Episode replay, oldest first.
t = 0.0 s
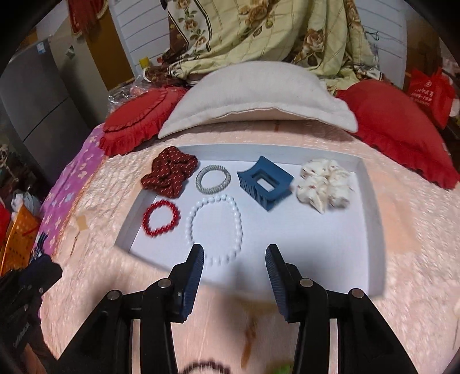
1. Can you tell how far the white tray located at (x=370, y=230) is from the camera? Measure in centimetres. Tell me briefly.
Looks like 17.3 cm.
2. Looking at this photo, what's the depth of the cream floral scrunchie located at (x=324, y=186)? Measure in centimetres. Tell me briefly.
Roughly 19.4 cm.
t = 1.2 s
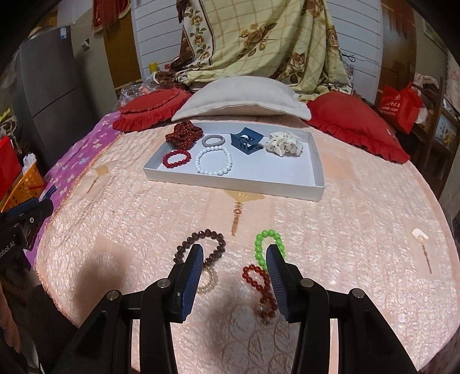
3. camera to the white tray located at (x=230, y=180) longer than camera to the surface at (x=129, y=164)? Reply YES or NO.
NO
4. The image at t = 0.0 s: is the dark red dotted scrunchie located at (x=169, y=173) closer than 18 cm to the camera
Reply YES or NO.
NO
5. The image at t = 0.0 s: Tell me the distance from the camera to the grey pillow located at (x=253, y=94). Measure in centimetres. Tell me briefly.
I'd estimate 28.4 cm.
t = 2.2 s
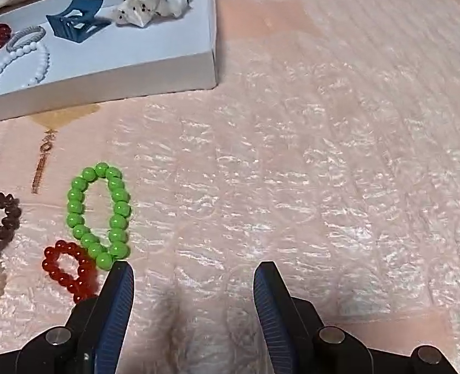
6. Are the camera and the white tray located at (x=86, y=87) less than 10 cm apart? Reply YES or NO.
NO
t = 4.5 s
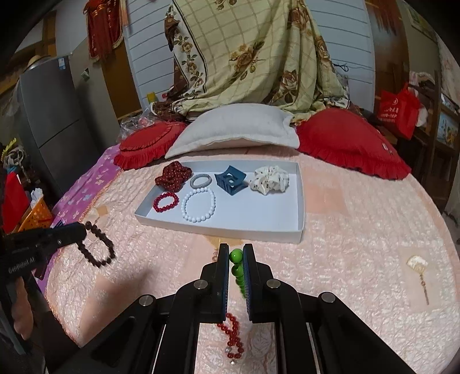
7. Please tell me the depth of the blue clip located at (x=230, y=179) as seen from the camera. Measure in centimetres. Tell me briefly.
Looks like 41.0 cm.
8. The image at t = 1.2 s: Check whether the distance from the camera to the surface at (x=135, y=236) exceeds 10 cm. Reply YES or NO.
YES
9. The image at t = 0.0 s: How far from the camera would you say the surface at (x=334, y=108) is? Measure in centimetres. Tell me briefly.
The surface at (x=334, y=108) sits about 24.4 cm away.
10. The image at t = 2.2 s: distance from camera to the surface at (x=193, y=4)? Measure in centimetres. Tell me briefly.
Around 34.4 cm.
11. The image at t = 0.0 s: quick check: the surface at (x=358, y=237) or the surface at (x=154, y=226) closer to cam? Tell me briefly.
the surface at (x=358, y=237)
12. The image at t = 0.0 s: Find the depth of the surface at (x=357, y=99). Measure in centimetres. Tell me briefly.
I'd say 29.5 cm.
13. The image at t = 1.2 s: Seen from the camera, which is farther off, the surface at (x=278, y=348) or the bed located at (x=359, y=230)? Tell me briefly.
It would be the bed located at (x=359, y=230).
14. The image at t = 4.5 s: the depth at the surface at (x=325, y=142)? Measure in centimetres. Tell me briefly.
Roughly 44.2 cm from the viewpoint.
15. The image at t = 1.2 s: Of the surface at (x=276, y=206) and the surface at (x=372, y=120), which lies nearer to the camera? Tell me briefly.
The surface at (x=276, y=206) is closest.
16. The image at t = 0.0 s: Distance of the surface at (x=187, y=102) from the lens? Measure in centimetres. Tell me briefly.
The camera is 34.6 cm from the surface at (x=187, y=102).
